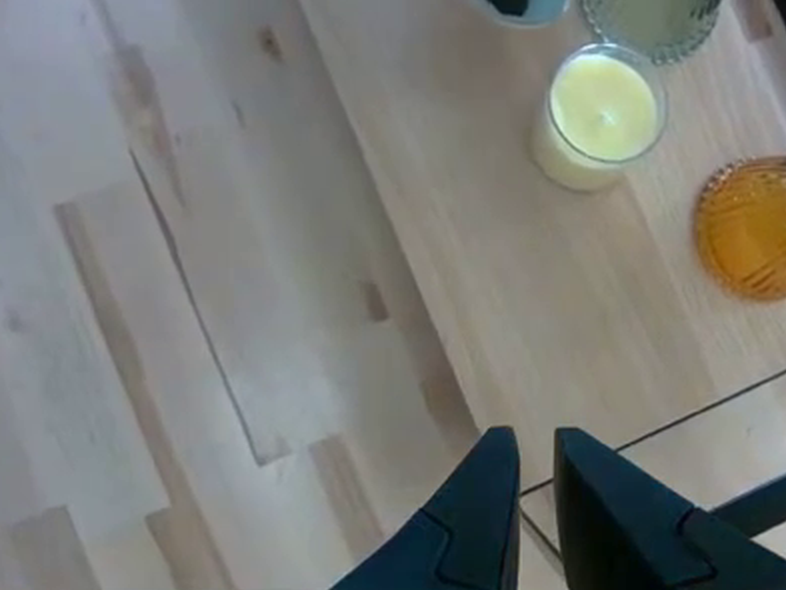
[INFO] grip width for the yellow candle (cm): 6
[INFO] viewer distance to the yellow candle (cm): 27
